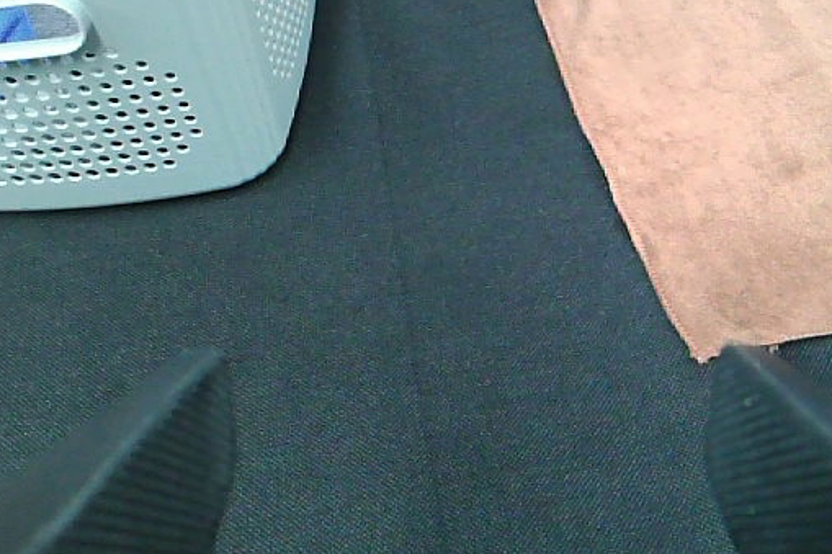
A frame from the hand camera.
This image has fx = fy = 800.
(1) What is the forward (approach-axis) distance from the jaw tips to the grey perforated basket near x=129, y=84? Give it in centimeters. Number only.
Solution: 28.9
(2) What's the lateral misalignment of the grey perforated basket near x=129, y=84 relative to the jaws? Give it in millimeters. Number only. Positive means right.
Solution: -161
